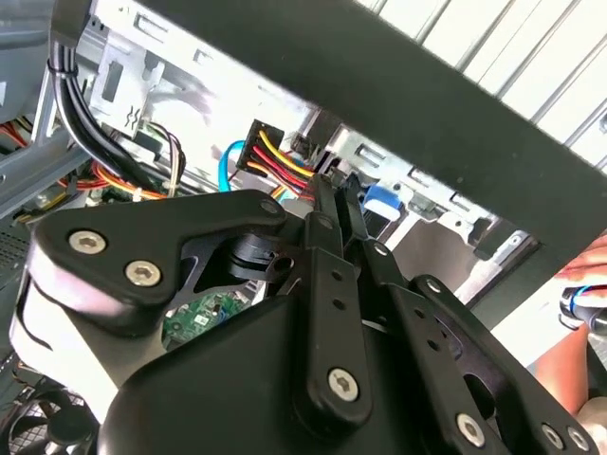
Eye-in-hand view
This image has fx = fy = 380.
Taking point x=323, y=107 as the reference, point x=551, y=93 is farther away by 6 in.
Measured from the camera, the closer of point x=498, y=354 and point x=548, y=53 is point x=498, y=354.
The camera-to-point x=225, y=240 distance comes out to 4 in.
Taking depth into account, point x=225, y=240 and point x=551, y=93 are 12 in apart.
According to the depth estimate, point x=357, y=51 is 5 in from the camera.
